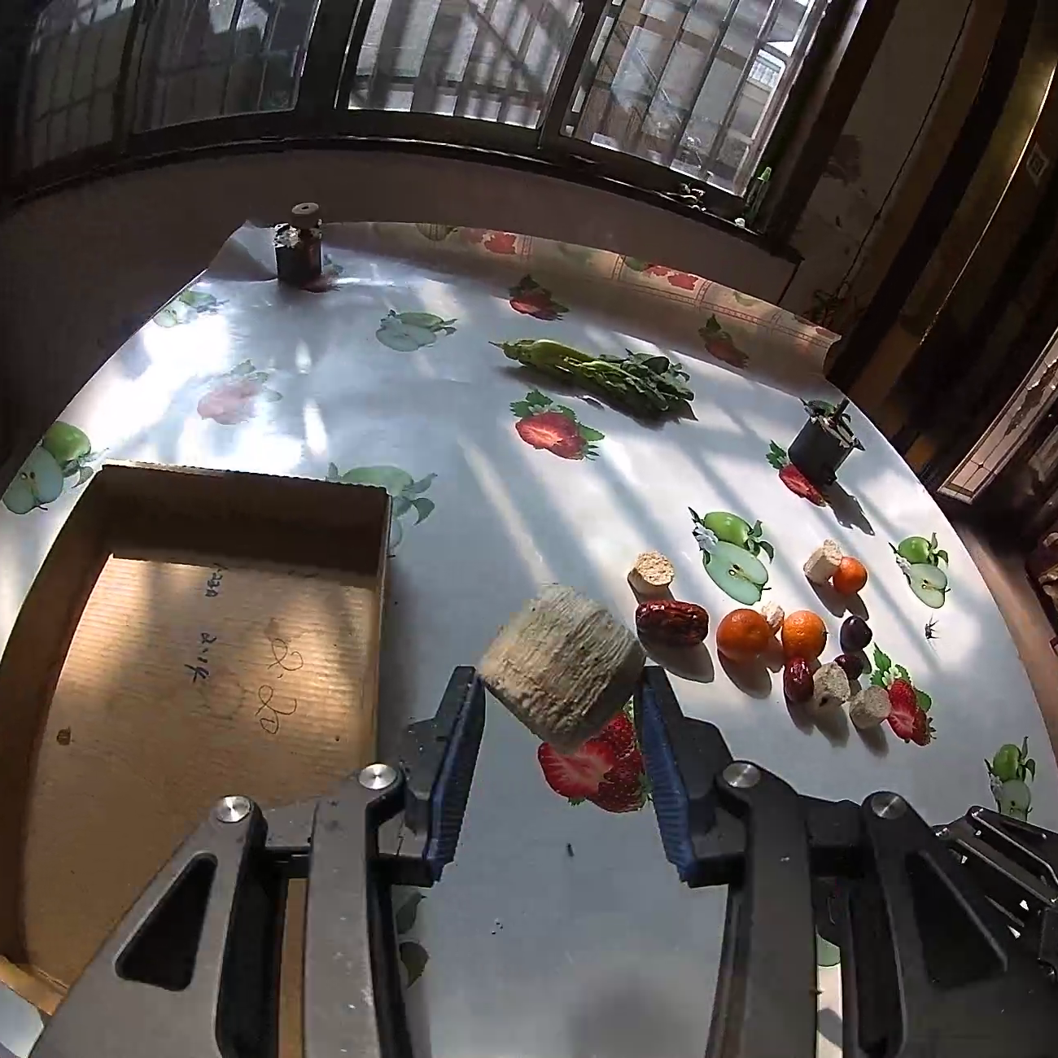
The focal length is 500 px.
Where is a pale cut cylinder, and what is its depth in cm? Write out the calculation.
Pixel: (563, 662)
Endpoints: (515, 716), (612, 614)
Size in pixels = sqrt((612 - 515)**2 + (716 - 614)**2) = 141 px
Actual size ~ 3.1 cm
Distance = focal length * actual size / size in pixels = 500 * 3.1 / 141 = 11.0 cm
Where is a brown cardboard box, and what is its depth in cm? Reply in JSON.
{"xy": [193, 652], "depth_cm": 20.2}
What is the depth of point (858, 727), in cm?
29.2
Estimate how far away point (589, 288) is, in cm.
59.1
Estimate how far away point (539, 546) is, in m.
0.317
